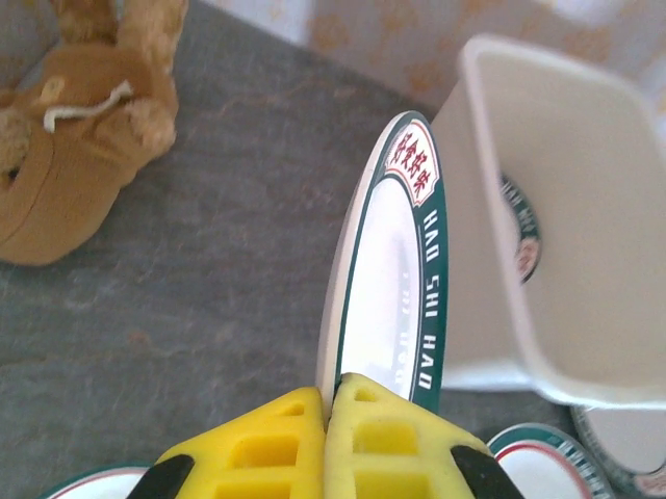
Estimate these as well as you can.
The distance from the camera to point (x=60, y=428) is 317 millimetres.
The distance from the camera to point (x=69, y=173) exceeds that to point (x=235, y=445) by 246 millimetres.
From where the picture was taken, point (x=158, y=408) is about 343 millimetres away.
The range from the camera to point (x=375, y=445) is 72 millimetres.
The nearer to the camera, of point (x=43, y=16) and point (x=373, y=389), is point (x=373, y=389).
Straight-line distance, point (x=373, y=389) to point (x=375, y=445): 14 millimetres.
